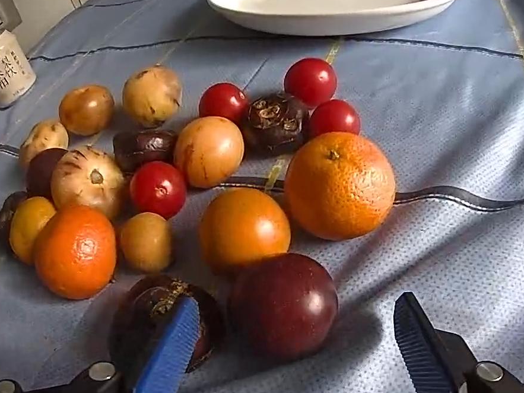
Operator: Compared with 20 mm, is one of the fruits narrower?
[1] Yes
[2] No
Robot: [2]
Operator: So to get the dark red plum to the fruits, are we moving it closer to the camera or farther from the camera?
[1] farther
[2] closer
Robot: [1]
Operator: In the image, is the fruits down or up with respect to the dark red plum?
[1] down
[2] up
Robot: [2]
